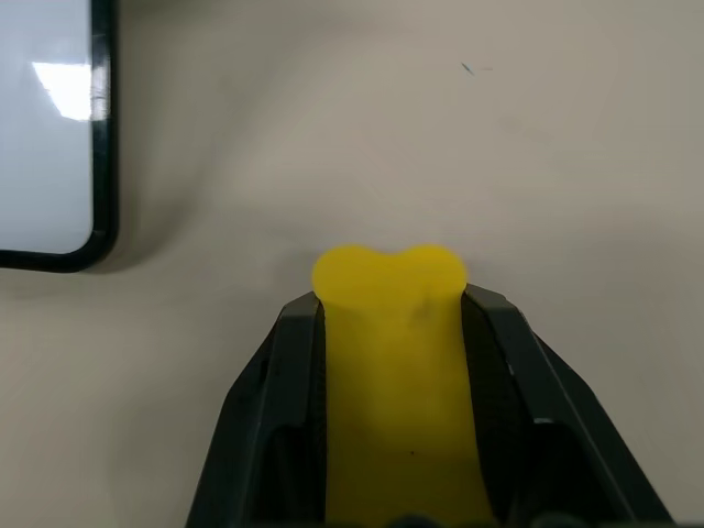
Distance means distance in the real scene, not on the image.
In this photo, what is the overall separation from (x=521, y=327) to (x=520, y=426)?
1.8 centimetres

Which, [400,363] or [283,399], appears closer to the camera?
[283,399]

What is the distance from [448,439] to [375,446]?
0.046ft

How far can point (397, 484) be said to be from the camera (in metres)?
0.079

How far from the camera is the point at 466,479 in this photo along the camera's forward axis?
80mm

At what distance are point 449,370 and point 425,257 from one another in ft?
0.080

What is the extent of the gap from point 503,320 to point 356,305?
1.15 inches

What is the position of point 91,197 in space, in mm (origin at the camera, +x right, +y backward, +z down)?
(-52, -87, -13)

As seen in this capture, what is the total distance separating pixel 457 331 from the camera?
0.090 m

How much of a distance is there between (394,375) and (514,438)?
27mm

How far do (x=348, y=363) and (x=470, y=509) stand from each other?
0.113ft

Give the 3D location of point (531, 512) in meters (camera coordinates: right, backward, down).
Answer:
(0.029, -0.066, 0.038)

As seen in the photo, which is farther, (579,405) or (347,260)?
(347,260)

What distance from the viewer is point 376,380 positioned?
0.086 metres

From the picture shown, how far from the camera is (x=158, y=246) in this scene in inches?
3.97

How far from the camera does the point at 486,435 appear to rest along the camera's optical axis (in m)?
0.076

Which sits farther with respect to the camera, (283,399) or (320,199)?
(320,199)

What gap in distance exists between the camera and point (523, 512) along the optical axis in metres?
0.067

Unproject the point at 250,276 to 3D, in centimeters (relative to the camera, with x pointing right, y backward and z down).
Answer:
(-2.3, -10.4, 0.3)

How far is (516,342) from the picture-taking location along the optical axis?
0.071 meters

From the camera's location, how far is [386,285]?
0.092 meters
